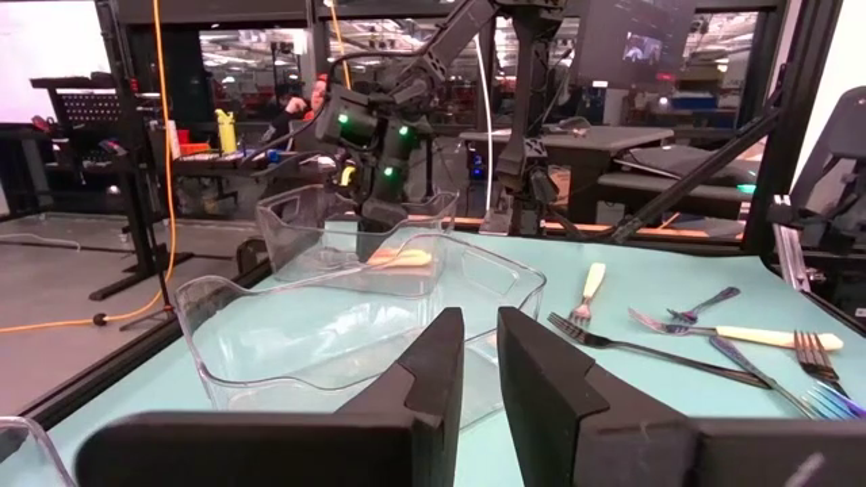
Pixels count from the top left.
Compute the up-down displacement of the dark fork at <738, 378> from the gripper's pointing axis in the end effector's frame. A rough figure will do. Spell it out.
Nineteen centimetres down.
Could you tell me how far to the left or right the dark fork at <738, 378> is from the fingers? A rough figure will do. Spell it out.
Twenty-seven centimetres right.
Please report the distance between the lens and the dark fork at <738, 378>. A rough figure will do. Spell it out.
Forty centimetres.
